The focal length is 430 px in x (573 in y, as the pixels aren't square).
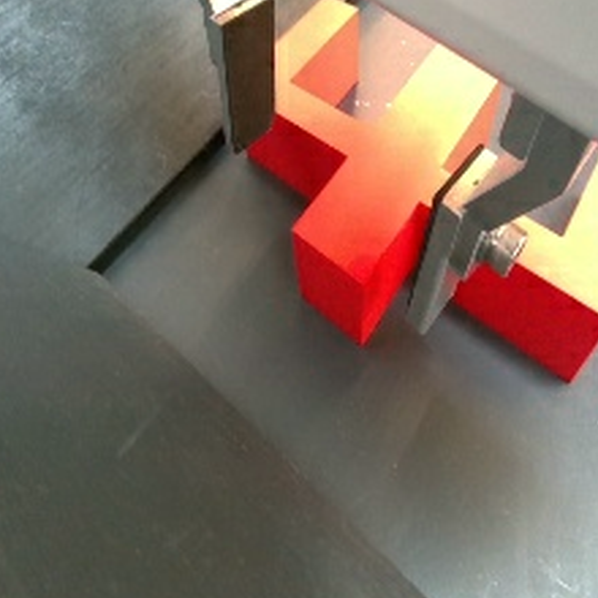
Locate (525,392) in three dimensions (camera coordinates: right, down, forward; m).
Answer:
(0.077, 0.024, 0.143)

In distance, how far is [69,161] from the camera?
175mm

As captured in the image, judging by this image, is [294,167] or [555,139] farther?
[294,167]

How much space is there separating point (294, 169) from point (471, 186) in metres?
0.09

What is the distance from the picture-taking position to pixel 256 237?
185mm

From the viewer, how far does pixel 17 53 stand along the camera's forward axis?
168mm

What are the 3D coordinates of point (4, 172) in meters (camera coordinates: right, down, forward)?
(-0.115, -0.037, 0.164)

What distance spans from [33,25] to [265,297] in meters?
0.13

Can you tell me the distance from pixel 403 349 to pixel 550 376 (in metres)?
0.05

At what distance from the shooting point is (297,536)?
10.9 centimetres

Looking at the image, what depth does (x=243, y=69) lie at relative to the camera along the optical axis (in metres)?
0.16

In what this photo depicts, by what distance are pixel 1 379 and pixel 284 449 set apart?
82 millimetres

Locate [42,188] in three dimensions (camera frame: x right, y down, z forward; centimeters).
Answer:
(-10.3, -3.3, 17.0)

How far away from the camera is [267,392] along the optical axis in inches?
6.00

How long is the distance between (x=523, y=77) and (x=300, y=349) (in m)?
0.11

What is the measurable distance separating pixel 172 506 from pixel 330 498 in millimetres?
55

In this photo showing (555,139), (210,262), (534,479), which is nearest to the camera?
(555,139)

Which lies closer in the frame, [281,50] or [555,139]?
[555,139]

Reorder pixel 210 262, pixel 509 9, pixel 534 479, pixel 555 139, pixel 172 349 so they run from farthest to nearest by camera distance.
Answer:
1. pixel 210 262
2. pixel 172 349
3. pixel 534 479
4. pixel 555 139
5. pixel 509 9

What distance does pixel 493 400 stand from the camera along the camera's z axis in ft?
0.47

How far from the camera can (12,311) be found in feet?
0.42

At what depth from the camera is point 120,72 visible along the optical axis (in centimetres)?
18.6

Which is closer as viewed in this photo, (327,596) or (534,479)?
(327,596)
